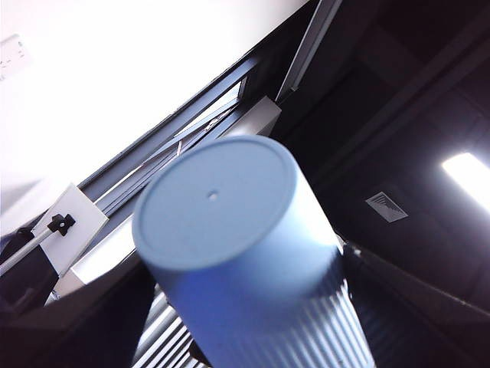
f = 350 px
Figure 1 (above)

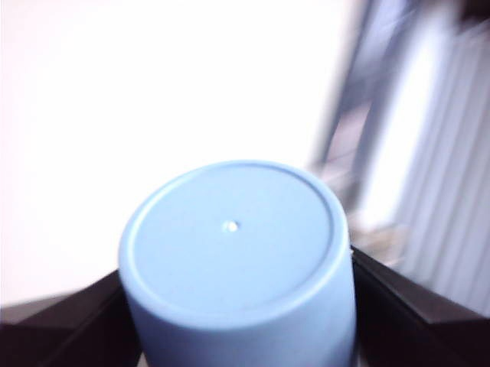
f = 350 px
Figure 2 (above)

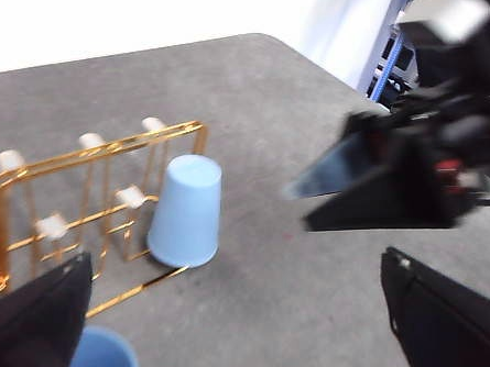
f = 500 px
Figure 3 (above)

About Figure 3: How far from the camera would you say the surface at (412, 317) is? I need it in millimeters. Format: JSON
{"value_mm": 115}
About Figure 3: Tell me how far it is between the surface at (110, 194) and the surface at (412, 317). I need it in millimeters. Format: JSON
{"value_mm": 610}
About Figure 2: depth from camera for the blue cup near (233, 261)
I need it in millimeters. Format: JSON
{"value_mm": 83}
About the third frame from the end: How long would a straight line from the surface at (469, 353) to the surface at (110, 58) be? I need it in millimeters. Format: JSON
{"value_mm": 1258}
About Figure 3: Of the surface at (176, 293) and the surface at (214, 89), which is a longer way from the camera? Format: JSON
{"value": "surface at (214, 89)"}
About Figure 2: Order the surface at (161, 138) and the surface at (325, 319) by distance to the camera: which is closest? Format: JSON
{"value": "surface at (325, 319)"}
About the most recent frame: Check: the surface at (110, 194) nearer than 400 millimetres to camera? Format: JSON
{"value": false}
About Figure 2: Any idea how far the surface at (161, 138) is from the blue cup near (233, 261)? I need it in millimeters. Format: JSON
{"value_mm": 809}
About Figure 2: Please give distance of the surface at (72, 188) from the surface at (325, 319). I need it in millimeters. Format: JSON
{"value_mm": 772}
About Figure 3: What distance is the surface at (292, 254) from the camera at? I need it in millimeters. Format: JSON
{"value_mm": 671}
